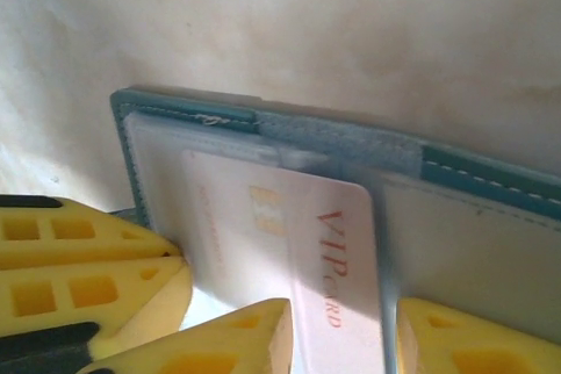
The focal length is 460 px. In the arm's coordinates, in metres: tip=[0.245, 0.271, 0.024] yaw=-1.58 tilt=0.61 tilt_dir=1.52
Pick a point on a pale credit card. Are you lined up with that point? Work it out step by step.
Pale credit card: pixel (283, 232)
Where the gripper would land if it went straight down: (361, 302)
Offset right in the image ≈ -0.021 m
Offset up in the image ≈ 0.011 m
Image right, in the arm's axes = (cos(yaw), sin(yaw)) = (cos(-1.58), sin(-1.58)) = (-0.009, -1.000)
Image up, in the arm's axes = (-sin(yaw), cos(yaw)) = (1.000, -0.009)
Move = offset right × image right + offset up × image up = -0.021 × (-0.009, -1.000) + 0.011 × (1.000, -0.009) = (0.011, 0.021) m
Target = tip + move = (0.245, 0.271) + (0.011, 0.021) = (0.256, 0.292) m
Distance to move = √(0.011² + 0.021²) = 0.024 m
Lined up (within 0.02 m)? 0.024 ≥ 0.02, so no
